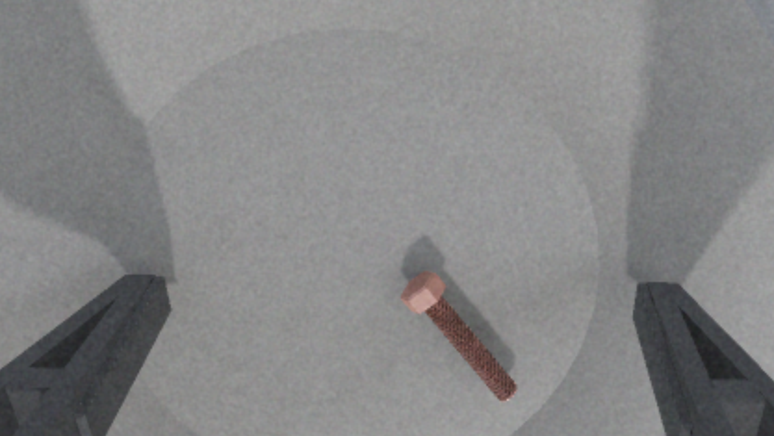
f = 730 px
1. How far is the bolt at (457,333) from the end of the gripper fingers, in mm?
12
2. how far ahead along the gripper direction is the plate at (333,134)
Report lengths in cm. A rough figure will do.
1
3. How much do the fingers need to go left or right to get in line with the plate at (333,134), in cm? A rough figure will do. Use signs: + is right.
-1
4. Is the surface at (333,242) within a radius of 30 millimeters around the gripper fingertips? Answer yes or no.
yes
